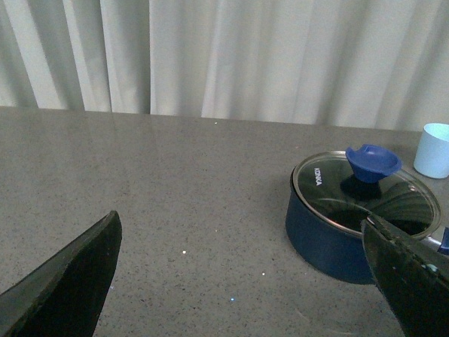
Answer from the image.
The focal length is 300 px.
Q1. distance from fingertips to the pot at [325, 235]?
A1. Roughly 27.0 cm.

